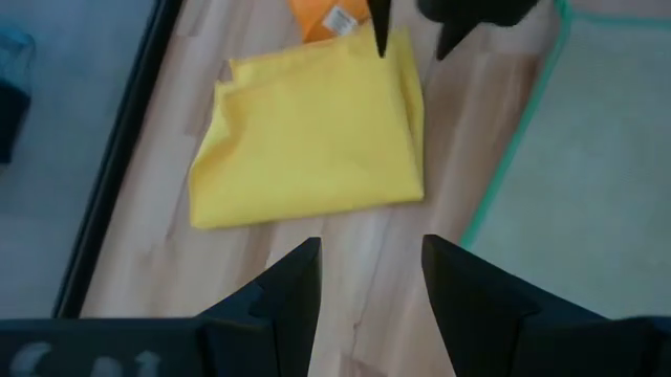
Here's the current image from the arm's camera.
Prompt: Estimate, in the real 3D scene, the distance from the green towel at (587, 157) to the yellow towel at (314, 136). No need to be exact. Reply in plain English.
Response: Between the green towel at (587, 157) and the yellow towel at (314, 136), the distance is 0.21 m.

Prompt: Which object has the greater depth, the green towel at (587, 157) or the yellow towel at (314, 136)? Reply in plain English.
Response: Of the green towel at (587, 157) and the yellow towel at (314, 136), the one with the larger depth is the yellow towel.

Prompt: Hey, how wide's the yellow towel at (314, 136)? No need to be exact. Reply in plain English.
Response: From the image, the width of the yellow towel at (314, 136) is estimated at 0.20 m.

